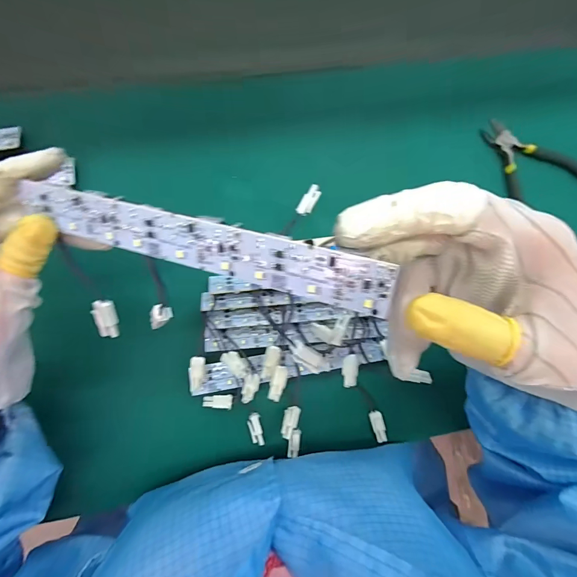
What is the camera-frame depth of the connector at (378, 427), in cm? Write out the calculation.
Edge pixels: (373, 410), (383, 443)
True size across the line of sight ≈ 3.1 cm
Size in the image = sqrt((383 - 373)^2 + (443 - 410)^2) = 34 px
Focal length ≈ 360 px
Depth = focal length * true size / size in the image = 360 * 3.1 / 34 = 32.8 cm
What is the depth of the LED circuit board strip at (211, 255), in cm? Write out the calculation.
Edge pixels: (21, 199), (392, 292)
True size across the line of sight ≈ 17.1 cm
Size in the image = sqrt((392 - 21)^2 + (292 - 199)^2) = 382 px
Depth = focal length * true size / size in the image = 360 * 17.1 / 382 = 16.1 cm
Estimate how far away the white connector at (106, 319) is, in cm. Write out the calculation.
Edge pixels: (100, 299), (113, 338)
True size across the line of sight ≈ 2.6 cm
Size in the image = sqrt((113 - 100)^2 + (338 - 299)^2) = 41 px
Depth = focal length * true size / size in the image = 360 * 2.6 / 41 = 22.8 cm
